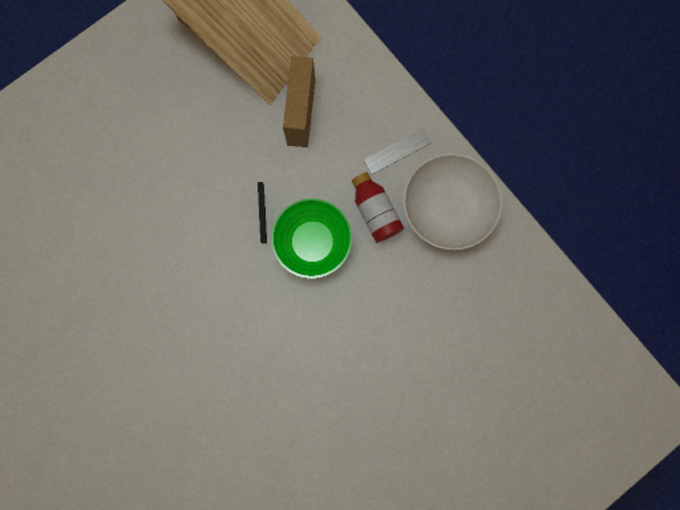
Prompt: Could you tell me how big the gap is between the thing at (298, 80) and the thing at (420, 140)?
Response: 9.6 cm

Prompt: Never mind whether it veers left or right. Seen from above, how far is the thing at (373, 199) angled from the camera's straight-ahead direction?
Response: 27°

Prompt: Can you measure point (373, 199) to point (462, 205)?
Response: 15.7 cm

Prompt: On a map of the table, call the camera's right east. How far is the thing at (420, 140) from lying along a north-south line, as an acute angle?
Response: 61°

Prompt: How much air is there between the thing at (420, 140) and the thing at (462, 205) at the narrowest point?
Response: 4.3 cm

